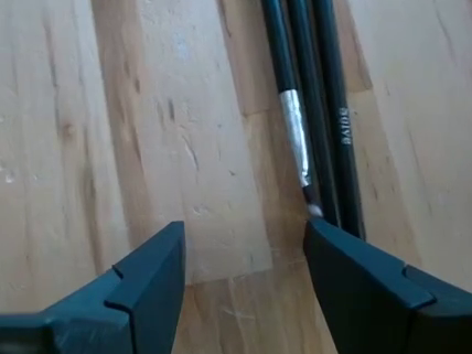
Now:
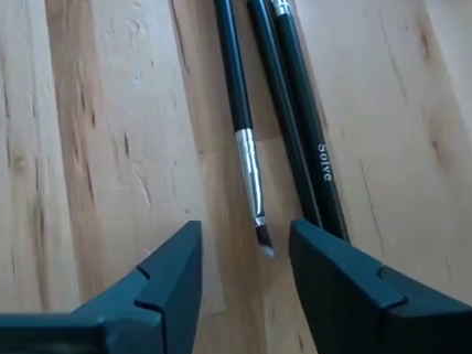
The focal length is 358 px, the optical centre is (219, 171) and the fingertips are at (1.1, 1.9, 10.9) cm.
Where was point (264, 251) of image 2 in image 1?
[311, 210]
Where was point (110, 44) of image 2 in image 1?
[152, 10]
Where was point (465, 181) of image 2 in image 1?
out of view
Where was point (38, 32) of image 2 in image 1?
[80, 3]
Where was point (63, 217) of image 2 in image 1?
[112, 181]
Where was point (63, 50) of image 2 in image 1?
[106, 18]
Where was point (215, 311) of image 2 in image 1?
[261, 269]
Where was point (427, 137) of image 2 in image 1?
out of view
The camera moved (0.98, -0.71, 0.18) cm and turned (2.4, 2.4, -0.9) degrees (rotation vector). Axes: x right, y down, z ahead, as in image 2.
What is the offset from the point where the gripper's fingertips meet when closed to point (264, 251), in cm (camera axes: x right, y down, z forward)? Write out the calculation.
Match in image 1: (311, 210)
Lens distortion: small
Corrected for the turn = (311, 210) rotated by (-2.4, -2.4, 0.9) degrees = (295, 226)
Parallax in x = 295 - 264 = 31 px
Pixels from centre = 295 - 219 = 76 px
Depth = (focal length * move right - pixels from centre * move ahead) / parallax = (358 * 0.98 - 76 * 0.18) / 31 = (350.84 - 13.68) / 31 = 337.16 / 31 = 10.9 cm
Right of the camera = (x - centre x) * depth / focal length = (264 - 219) * 10.9 / 358 = 1.4 cm
Down from the camera = (y - centre y) * depth / focal length = (251 - 171) * 10.9 / 358 = 2.4 cm
Offset = (right, down, depth) - fingertips = (1.4, 2.4, 10.9) - (1.1, 1.9, 10.9) = (0.3, 0.5, 0.0) cm
Between the fingers? yes
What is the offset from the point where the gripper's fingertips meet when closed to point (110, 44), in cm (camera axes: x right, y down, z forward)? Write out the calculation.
Match in image 1: (152, 10)
Lens distortion: small
Corrected for the turn = (152, 10) rotated by (-2.4, -2.4, 0.9) degrees = (140, 25)
Parallax in x = 140 - 110 = 30 px
Pixels from centre = 140 - 219 = -79 px
Depth = (focal length * move right - pixels from centre * move ahead) / parallax = (358 * 0.98 - (-79) * 0.18) / 30 = (350.84 - (-14.22)) / 30 = 365.06 / 30 = 12.2 cm
Right of the camera = (x - centre x) * depth / focal length = (110 - 219) * 12.2 / 358 = -3.7 cm
Down from the camera = (y - centre y) * depth / focal length = (44 - 171) * 12.2 / 358 = -4.3 cm
Offset = (right, down, depth) - fingertips = (-3.7, -4.3, 12.2) - (1.1, 1.9, 10.9) = (-4.8, -6.2, 1.3) cm
Between the fingers? no
